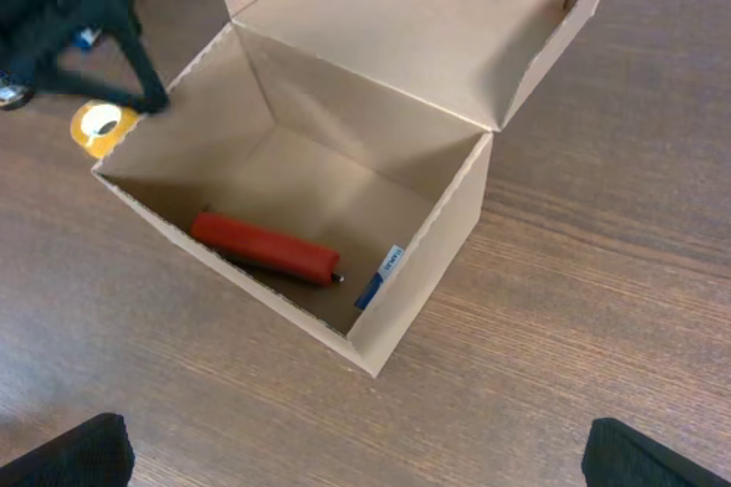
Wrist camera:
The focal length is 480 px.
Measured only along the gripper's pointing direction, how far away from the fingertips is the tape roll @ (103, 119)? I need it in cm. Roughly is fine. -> 36 cm.
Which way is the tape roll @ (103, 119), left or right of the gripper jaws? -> Left.
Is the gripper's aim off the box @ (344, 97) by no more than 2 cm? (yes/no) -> No.
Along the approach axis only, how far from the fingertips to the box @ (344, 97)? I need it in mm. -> 254 mm.
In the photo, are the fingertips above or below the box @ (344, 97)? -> Below.
